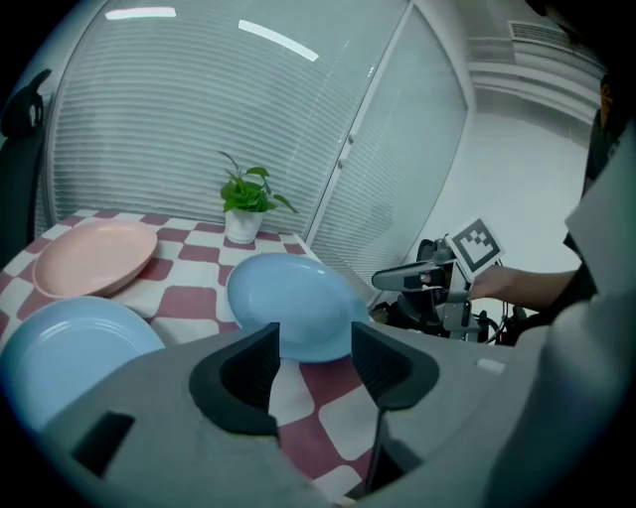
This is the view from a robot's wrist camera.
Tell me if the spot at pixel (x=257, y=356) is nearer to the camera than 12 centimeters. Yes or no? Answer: yes
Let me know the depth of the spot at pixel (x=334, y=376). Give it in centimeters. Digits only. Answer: 16.5
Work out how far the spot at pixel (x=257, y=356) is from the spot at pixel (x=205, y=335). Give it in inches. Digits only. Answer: 5.9
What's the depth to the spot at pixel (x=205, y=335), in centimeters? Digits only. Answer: 14.8
